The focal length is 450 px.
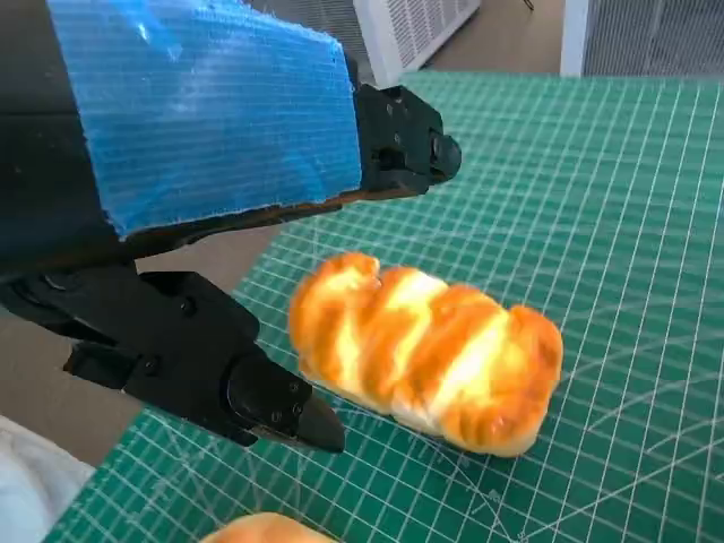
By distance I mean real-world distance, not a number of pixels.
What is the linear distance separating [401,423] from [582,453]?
0.069 m

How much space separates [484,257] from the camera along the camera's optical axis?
0.227m

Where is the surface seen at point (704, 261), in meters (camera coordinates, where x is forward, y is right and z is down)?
(0.193, 0.151, -0.005)

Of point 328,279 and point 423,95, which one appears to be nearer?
point 328,279

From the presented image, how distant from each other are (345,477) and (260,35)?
0.164 m

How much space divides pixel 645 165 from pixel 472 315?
0.494 ft

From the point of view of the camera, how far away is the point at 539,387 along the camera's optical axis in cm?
14.8

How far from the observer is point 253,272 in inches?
10.48

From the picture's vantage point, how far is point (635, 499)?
0.150 metres

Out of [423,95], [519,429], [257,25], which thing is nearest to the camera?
[257,25]

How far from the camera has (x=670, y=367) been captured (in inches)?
6.75

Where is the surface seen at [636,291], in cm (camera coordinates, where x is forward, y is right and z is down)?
(19.3, 12.1, 0.7)

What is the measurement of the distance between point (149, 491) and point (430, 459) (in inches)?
5.04

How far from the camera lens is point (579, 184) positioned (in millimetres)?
238

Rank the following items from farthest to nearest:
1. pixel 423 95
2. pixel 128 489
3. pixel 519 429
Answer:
1. pixel 423 95
2. pixel 128 489
3. pixel 519 429

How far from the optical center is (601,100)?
0.273 metres

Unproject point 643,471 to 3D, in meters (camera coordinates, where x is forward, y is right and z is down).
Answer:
(0.154, 0.099, 0.069)

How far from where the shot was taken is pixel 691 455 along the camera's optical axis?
15.3cm

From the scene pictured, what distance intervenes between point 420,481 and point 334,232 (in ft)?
0.486

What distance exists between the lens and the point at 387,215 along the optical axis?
264 millimetres

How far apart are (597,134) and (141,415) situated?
29.6cm

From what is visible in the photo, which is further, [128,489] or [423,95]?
[423,95]
